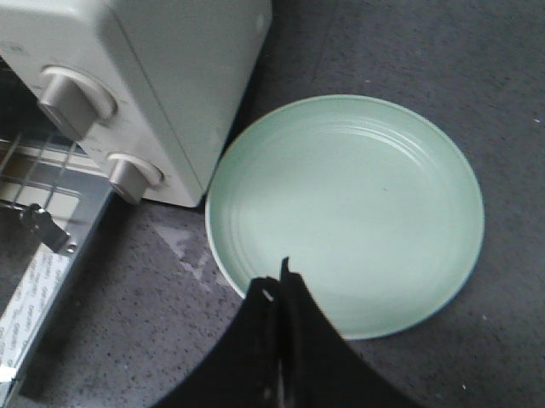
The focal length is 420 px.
The surface at (405, 163): less than 0.2 meters from camera? (Y/N)

N

Is distance camera to the surface at (51, 354) smaller than 0.7 meters? (Y/N)

Y

What's the z-distance of the surface at (65, 242) from the camera?

0.291 meters

